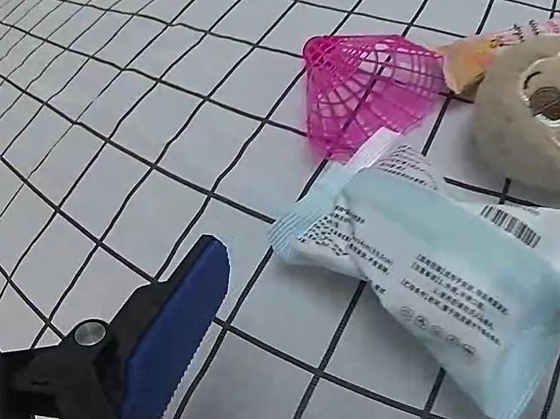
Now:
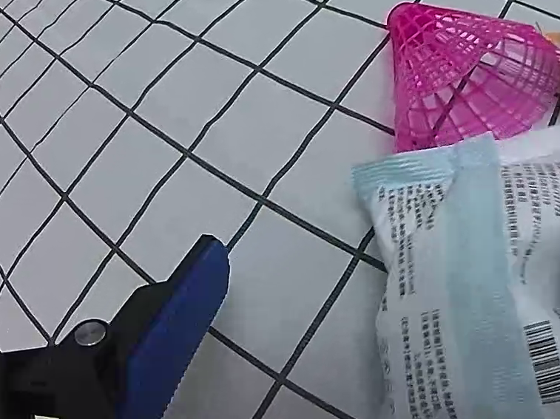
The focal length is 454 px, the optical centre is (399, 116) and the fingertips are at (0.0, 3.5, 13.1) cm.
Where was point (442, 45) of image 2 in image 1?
[348, 65]
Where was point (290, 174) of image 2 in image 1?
[231, 173]
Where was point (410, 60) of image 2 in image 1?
[320, 79]
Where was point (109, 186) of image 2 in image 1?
[93, 197]
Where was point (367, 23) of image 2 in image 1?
[291, 56]
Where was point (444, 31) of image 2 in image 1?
[348, 54]
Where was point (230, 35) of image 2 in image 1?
[184, 75]
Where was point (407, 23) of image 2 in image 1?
[314, 51]
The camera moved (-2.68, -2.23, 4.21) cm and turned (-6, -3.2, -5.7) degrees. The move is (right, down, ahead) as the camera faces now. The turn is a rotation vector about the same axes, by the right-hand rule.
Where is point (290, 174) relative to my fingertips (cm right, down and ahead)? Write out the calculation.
Same point in image 1: (231, 173)
Lens distortion: small
Corrected for the turn = (231, 173) rotated by (6, 3.2, 5.7) degrees = (258, 109)
Disparity in y = 109 - 174 = -65 px
Pixels from centre = 109 - 116 = -7 px
Depth = (focal length * move down - pixels from centre * move ahead) / disparity = (454 * (-2.23) - (-7) * 4.21) / (-65) = (-1012.42 - (-29.47)) / (-65) = -982.95 / (-65) = 15.1 cm
Right of the camera = (x - centre x) * depth / focal length = (290 - 399) * 15.1 / 454 = -3.6 cm
Down from the camera = (y - centre y) * depth / focal length = (174 - 116) * 15.1 / 454 = 1.9 cm
Offset = (right, down, depth) - fingertips = (-3.6, 1.9, 15.1) - (0.0, 3.5, 13.1) = (-3.6, -1.6, 2.0) cm
Between the fingers? no
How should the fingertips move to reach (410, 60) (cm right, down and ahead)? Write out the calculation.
Same point in image 1: (320, 79)
Lens distortion: small
Corrected for the turn = (320, 79) rotated by (6, 3.2, 5.7) degrees = (351, 25)
Disparity in x = 351 - 410 = -59 px
Pixels from centre = 351 - 399 = -48 px
Depth = (focal length * move right - pixels from centre * move ahead) / disparity = (454 * (-2.68) - (-48) * 4.21) / (-59) = (-1216.72 - (-202.08)) / (-59) = -1014.64 / (-59) = 17.2 cm
Right of the camera = (x - centre x) * depth / focal length = (410 - 399) * 17.2 / 454 = 0.4 cm
Down from the camera = (y - centre y) * depth / focal length = (60 - 116) * 17.2 / 454 = -2.1 cm
Offset = (right, down, depth) - fingertips = (0.4, -2.1, 17.2) - (0.0, 3.5, 13.1) = (0.4, -5.6, 4.1) cm
Between the fingers? no
